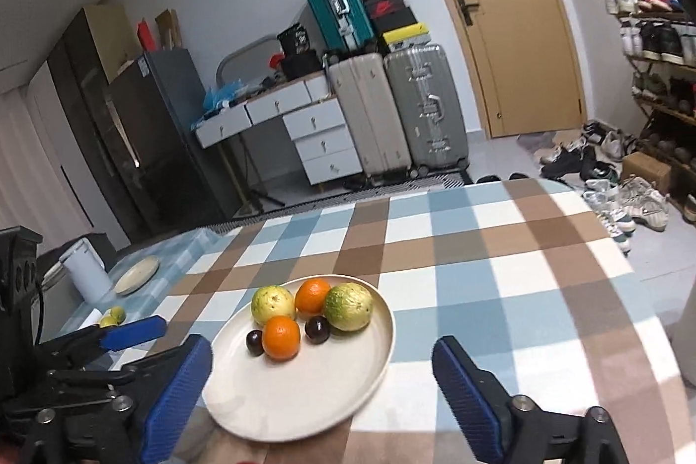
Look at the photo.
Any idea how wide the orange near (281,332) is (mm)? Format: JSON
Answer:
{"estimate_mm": 36}
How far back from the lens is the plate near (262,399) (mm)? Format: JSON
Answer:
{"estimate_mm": 257}
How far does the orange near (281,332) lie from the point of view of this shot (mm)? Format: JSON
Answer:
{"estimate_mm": 274}
